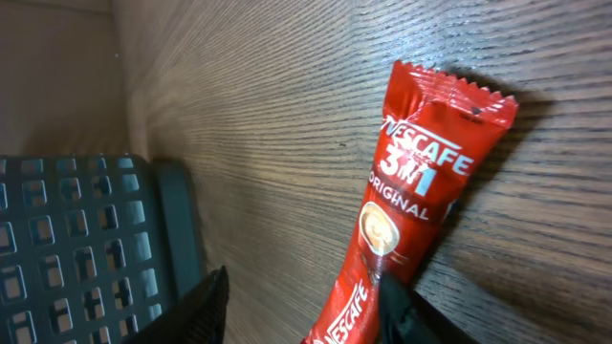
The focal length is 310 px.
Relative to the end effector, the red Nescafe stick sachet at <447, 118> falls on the right.
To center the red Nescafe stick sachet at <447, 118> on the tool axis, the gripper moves 37 millimeters right and 50 millimeters up.
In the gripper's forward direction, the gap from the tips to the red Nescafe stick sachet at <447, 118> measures 6 millimeters.
